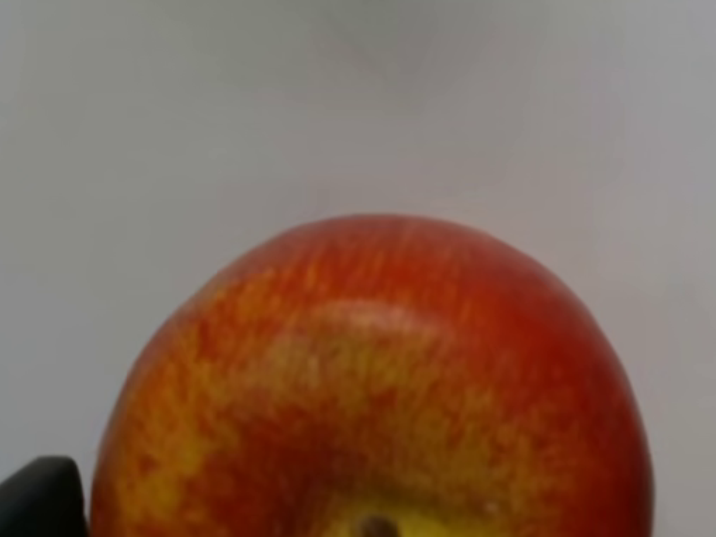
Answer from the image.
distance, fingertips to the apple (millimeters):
24
